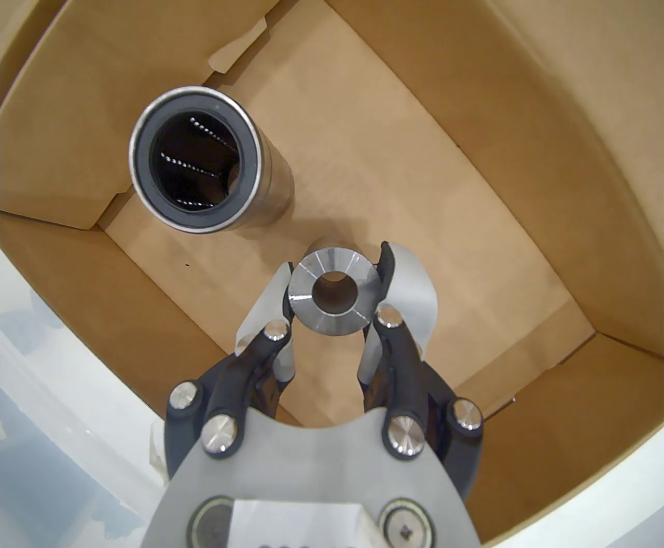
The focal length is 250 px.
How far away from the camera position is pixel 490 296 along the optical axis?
15.6cm

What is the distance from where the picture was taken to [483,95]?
10.2cm

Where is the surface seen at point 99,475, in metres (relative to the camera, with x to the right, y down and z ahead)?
(-0.218, 0.209, 0.214)

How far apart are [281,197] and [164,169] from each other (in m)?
0.052

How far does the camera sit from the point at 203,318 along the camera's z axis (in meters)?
0.172

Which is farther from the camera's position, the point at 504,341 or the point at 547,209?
the point at 504,341

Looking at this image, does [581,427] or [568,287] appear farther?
[568,287]

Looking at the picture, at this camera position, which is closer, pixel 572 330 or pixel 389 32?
pixel 389 32

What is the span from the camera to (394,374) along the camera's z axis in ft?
0.232

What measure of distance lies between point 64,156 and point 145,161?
0.078 metres

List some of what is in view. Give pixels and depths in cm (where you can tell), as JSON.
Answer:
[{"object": "standing linear bearing", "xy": [272, 181]}, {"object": "steel bushing", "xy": [312, 306], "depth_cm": 10.6}]

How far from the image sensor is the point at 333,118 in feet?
0.471

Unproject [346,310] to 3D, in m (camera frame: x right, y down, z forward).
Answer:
(0.009, 0.021, 0.107)

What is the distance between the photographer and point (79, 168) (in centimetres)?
12.8

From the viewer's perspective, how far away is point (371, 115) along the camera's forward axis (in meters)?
0.142

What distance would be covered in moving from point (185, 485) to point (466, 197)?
173 millimetres

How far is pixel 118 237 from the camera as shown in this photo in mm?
166

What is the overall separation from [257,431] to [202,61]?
6.74 inches
